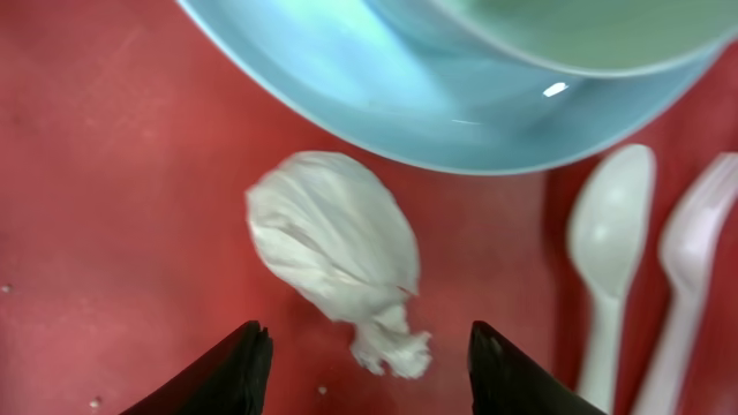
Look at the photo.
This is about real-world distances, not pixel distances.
Input: I'm wondering how far the spot at (393, 319) is from the spot at (132, 315). Answer in a sentence.
Output: The straight-line distance between the spot at (132, 315) and the spot at (393, 319) is 3 inches.
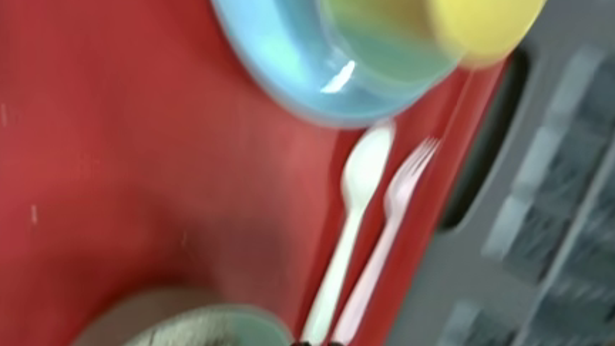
Input: I'm wondering how far the spot at (125, 157) is from the spot at (346, 47). Answer in a sentence.
Output: The straight-line distance between the spot at (346, 47) and the spot at (125, 157) is 4 inches.
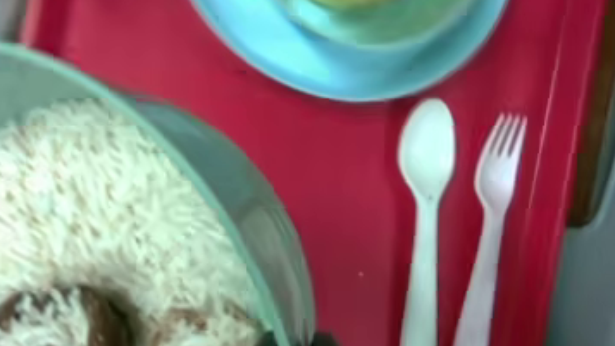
Input: I'm wondering how far the spot at (95, 193) is from the spot at (128, 303). Answer in a sentence.
Output: The straight-line distance between the spot at (128, 303) and the spot at (95, 193) is 1 inch.
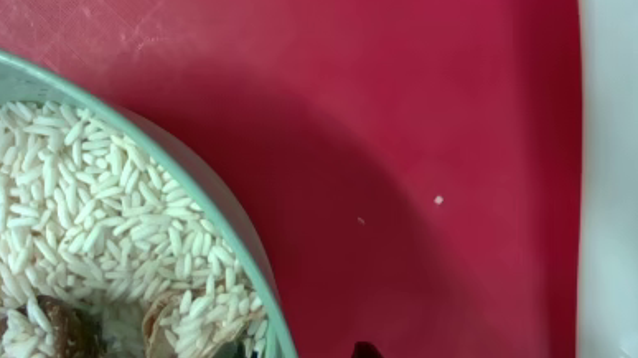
Input: I'm wondering how far the spot at (464, 238) is from the spot at (602, 294). Answer in a sentence.
Output: The straight-line distance between the spot at (602, 294) and the spot at (464, 238) is 1 inch.
